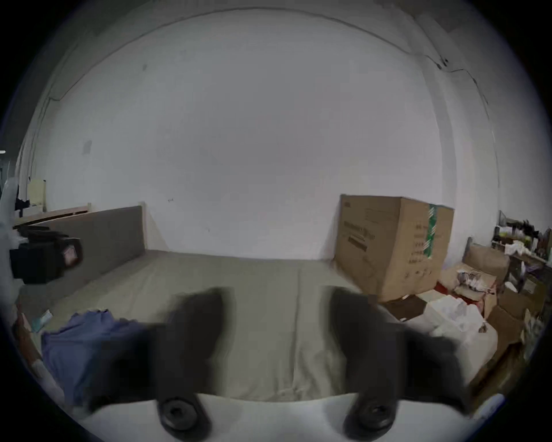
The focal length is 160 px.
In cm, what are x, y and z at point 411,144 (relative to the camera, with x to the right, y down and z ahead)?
(129.9, -73.1, 109.1)

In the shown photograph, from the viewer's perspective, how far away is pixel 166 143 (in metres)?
0.96

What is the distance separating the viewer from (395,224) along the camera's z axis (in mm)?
576

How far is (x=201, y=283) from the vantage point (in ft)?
2.40

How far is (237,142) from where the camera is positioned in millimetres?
1017

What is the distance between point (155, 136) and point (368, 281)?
1.73 m

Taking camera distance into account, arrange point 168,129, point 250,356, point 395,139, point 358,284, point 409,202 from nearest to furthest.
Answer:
point 250,356 → point 409,202 → point 358,284 → point 168,129 → point 395,139

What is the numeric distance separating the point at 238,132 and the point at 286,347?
1199 mm

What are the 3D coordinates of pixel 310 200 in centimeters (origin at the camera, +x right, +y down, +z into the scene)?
(24.3, -14.7, 112.2)

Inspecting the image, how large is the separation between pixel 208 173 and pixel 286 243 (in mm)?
736

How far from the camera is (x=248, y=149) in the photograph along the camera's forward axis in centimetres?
103.3

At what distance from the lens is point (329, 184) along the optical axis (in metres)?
1.11

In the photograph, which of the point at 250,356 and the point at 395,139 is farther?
the point at 395,139

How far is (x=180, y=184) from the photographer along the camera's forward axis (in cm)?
102.7

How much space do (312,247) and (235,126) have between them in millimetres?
1030

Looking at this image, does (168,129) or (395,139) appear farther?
(395,139)

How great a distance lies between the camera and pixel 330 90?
97.8cm

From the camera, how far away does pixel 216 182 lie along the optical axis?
1.05 metres

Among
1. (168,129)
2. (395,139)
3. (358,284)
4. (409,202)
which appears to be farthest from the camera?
(395,139)

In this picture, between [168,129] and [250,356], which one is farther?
[168,129]

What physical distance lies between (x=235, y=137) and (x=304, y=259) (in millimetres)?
997

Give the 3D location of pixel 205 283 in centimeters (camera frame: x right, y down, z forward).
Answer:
(-35.0, 31.0, 73.5)

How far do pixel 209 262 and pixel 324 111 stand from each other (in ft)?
4.44
